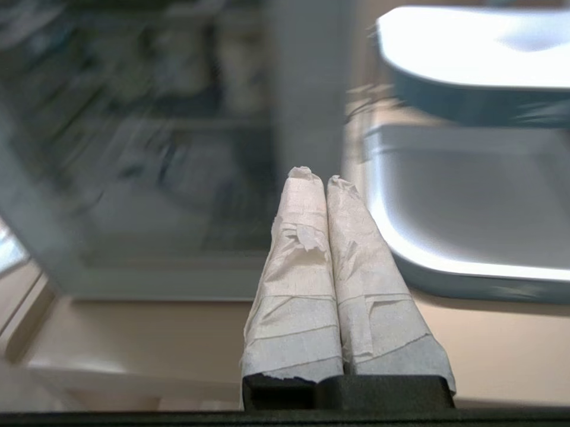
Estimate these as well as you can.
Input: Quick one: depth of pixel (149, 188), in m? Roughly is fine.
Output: 0.38 m
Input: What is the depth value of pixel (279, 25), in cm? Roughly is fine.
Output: 26 cm
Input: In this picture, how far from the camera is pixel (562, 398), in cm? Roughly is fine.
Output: 41 cm
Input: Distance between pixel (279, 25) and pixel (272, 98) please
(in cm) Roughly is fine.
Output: 6 cm
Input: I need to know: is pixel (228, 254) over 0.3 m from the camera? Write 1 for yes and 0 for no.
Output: 1
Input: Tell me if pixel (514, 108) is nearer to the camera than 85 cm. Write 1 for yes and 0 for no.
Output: 1
